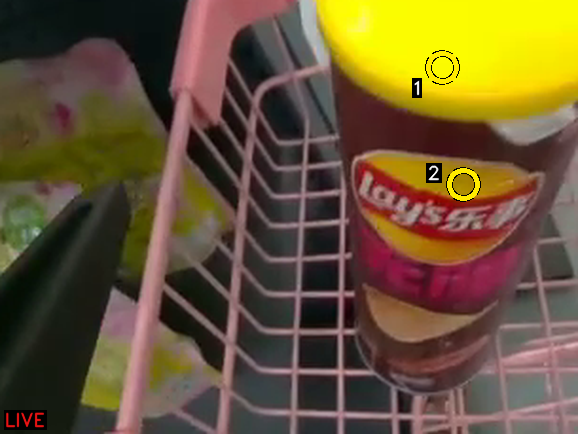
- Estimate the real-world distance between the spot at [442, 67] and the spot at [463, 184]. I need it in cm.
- approx. 3 cm
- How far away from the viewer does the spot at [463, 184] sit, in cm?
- approx. 14 cm
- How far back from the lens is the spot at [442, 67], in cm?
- approx. 12 cm
